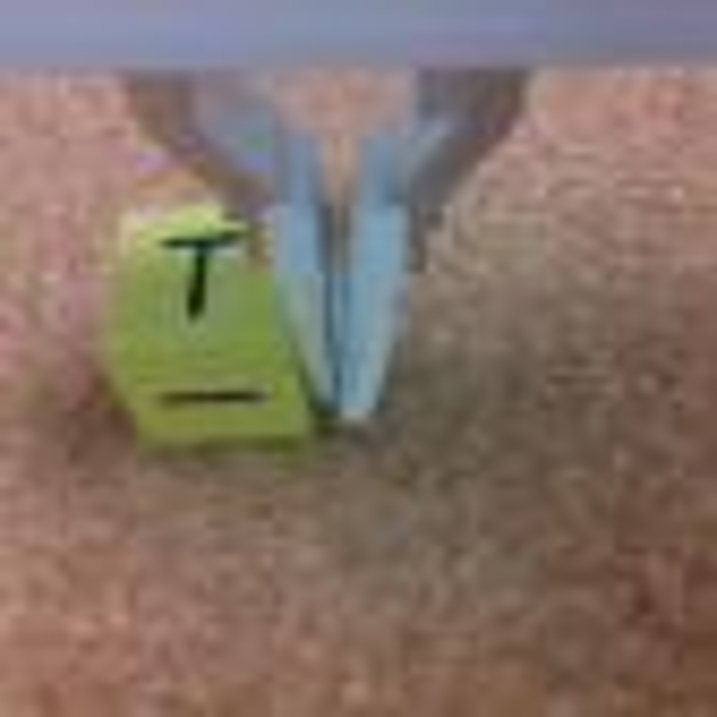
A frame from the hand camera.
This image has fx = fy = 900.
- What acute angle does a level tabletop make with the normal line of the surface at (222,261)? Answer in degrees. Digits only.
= 77
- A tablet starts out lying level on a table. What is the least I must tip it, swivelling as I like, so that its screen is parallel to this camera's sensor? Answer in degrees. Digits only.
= 36
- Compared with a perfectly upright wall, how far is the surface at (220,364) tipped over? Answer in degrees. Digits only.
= 3
